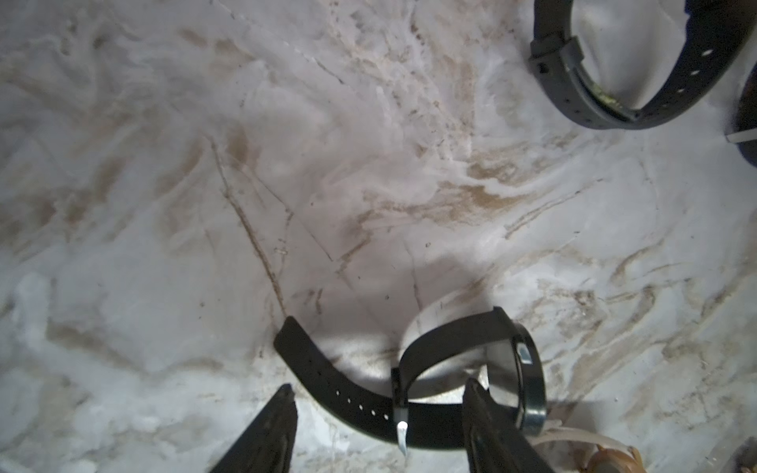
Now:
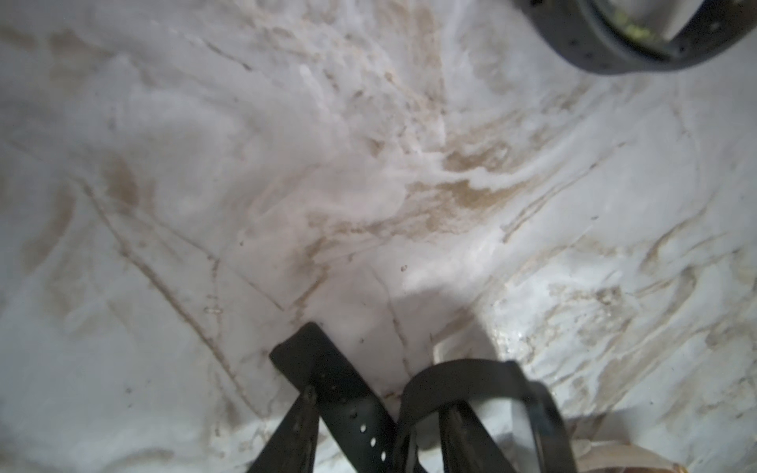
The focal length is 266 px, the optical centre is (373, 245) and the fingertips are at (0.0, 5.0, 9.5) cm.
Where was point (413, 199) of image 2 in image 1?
[442, 193]
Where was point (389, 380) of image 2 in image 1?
[403, 336]
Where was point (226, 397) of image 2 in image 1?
[274, 325]
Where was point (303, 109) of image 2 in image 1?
[374, 115]
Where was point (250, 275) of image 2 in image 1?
[313, 229]
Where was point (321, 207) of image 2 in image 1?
[374, 187]
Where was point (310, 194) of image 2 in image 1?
[368, 176]
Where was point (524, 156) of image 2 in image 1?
[527, 176]
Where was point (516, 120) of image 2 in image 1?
[523, 149]
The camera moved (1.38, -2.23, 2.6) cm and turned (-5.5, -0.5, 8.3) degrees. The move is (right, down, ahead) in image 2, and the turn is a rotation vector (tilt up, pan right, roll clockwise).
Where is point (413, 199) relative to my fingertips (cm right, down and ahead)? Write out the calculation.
In image 1: (442, 193)
Lens distortion: small
Without the rotation = (442, 193) rotated by (5.5, 0.5, -8.3) degrees = (436, 156)
Parallax in y = 156 - 199 = -43 px
Pixels from centre = 156 - 245 = -89 px
Depth = (focal length · move down - pixels from centre · move ahead) / parallax = (266 · (-2.23) - (-89) · 2.6) / (-43) = (-593.18 - (-231.4)) / (-43) = -361.78 / (-43) = 8.4 cm
Right of the camera = (x - centre x) · depth / focal length = (413 - 373) · 8.4 / 266 = 1.3 cm
Down from the camera = (y - centre y) · depth / focal length = (199 - 245) · 8.4 / 266 = -1.5 cm
Offset = (right, down, depth) - fingertips = (1.3, -1.5, 8.4) - (0.0, 5.0, 9.5) = (1.3, -6.5, -1.1) cm
Would closing now pinch that exact spot? no
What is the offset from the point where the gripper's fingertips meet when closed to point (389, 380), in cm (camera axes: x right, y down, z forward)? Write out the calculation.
In image 1: (403, 336)
Lens distortion: small
Without the rotation = (403, 336) rotated by (5.5, 0.5, -8.3) degrees = (415, 303)
Parallax in y = 303 - 380 = -77 px
Pixels from centre = 303 - 245 = 58 px
Depth = (focal length · move down - pixels from centre · move ahead) / parallax = (266 · (-2.23) - 58 · 2.6) / (-77) = (-593.18 - 150.8) / (-77) = -743.98 / (-77) = 9.7 cm
Right of the camera ≈ 0.6 cm
Down from the camera ≈ 4.6 cm
Offset = (right, down, depth) - fingertips = (0.6, 4.6, 9.7) - (0.0, 5.0, 9.5) = (0.6, -0.4, 0.2) cm
Would closing now pinch that exact spot? yes
